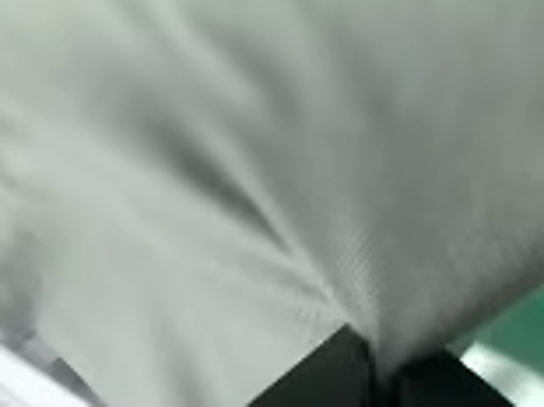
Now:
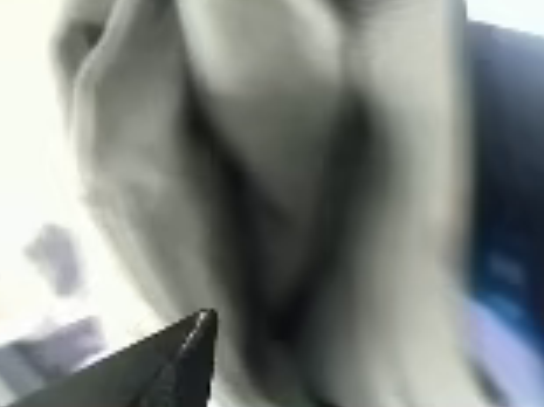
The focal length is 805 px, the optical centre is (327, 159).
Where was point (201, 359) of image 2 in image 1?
on the gripper
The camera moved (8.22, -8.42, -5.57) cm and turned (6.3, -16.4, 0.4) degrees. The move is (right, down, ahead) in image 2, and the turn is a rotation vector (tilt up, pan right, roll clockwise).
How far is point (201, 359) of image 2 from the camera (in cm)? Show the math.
Match in image 1: it moves with the camera, so can't triangulate
Depth by eye ≈ 15.6 cm
